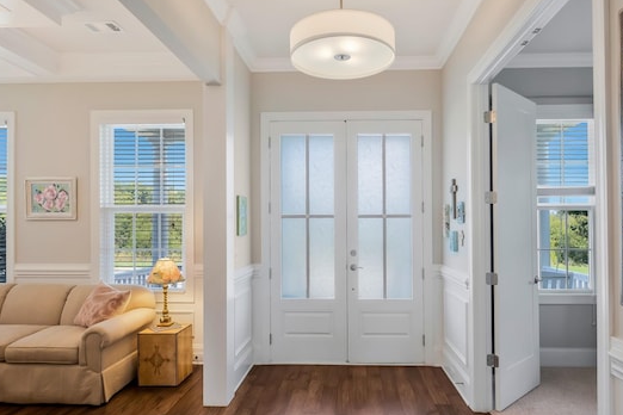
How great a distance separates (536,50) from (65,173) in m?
4.71

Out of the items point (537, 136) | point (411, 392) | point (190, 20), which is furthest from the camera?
point (537, 136)

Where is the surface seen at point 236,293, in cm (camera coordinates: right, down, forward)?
(-64, 75, 365)

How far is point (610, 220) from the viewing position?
4.80 feet

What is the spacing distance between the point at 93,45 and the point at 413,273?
377 centimetres

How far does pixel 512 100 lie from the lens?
3223 millimetres

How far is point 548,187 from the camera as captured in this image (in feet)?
13.0

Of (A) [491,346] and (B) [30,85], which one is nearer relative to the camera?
(A) [491,346]

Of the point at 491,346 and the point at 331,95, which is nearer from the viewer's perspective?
the point at 491,346

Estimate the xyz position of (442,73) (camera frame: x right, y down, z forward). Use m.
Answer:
(1.29, -1.32, 4.14)

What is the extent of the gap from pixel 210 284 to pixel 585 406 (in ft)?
9.86

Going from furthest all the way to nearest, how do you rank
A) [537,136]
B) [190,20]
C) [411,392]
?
[537,136], [411,392], [190,20]

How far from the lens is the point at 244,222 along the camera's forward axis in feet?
12.8

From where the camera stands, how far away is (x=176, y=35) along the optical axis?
8.27ft

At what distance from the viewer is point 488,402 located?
300 cm

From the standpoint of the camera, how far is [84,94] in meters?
4.44

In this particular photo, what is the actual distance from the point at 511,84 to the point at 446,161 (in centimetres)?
97

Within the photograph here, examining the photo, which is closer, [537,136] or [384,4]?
[384,4]

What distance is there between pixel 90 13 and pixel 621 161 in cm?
372

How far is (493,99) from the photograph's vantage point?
3.09m

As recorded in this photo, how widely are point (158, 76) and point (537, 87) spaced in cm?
371

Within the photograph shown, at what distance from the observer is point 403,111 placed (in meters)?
4.18

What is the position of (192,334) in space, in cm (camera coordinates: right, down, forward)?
(-117, 126, 418)
